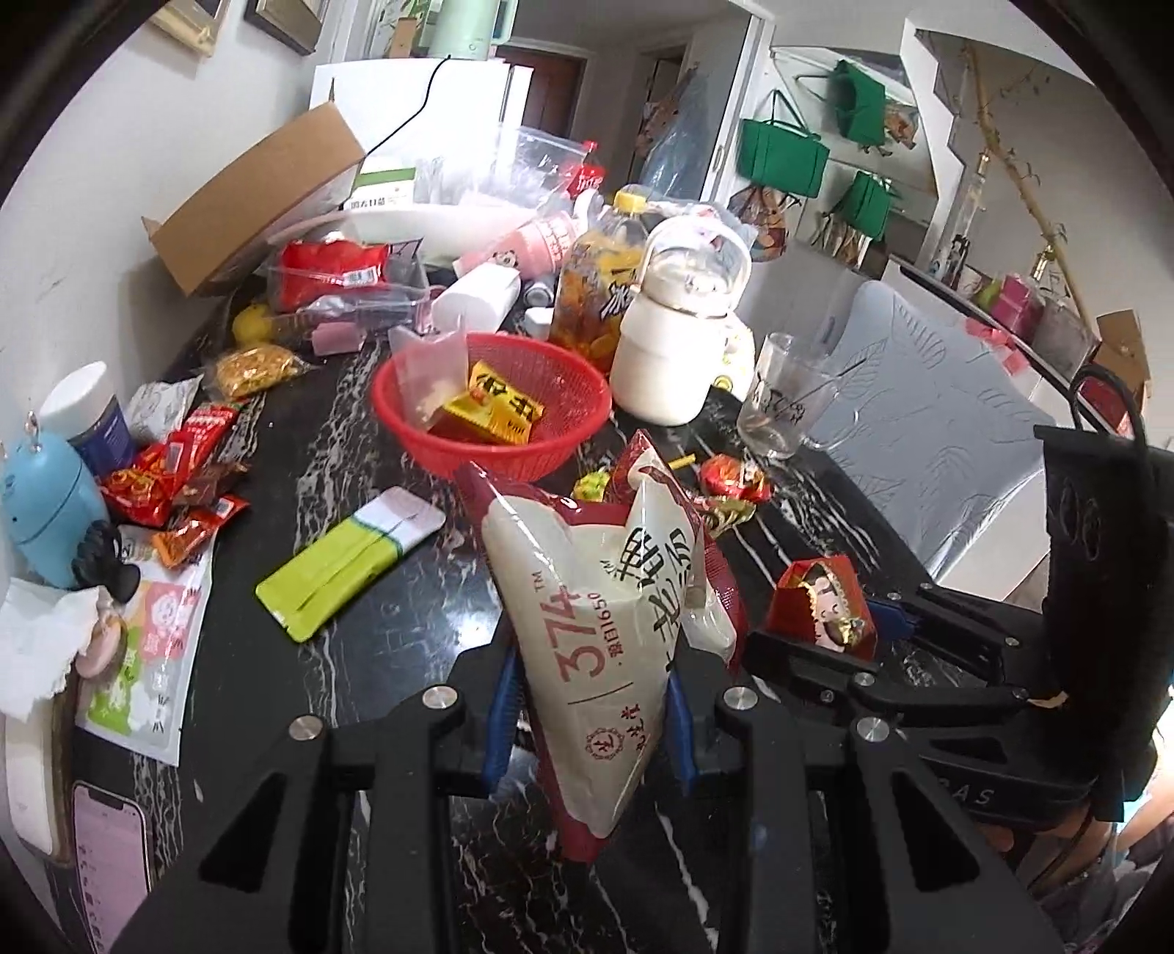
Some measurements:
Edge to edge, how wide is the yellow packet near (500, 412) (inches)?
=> Around 2.4 in, I'd say.
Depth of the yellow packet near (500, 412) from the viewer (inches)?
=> Roughly 13.3 in from the viewpoint.
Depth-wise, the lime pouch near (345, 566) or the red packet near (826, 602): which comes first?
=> The red packet is in front.
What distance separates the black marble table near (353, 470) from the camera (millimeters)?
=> Approximately 307 mm.
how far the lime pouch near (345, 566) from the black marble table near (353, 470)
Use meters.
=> Close to 0.098 m.
